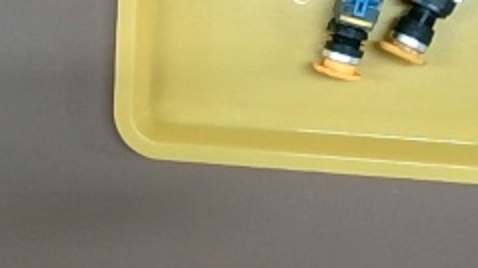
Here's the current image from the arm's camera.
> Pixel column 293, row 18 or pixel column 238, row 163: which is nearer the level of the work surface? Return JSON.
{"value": "pixel column 293, row 18"}
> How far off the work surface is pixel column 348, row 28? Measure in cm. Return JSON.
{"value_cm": 3.2}
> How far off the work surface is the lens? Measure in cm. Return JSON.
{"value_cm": 60.5}
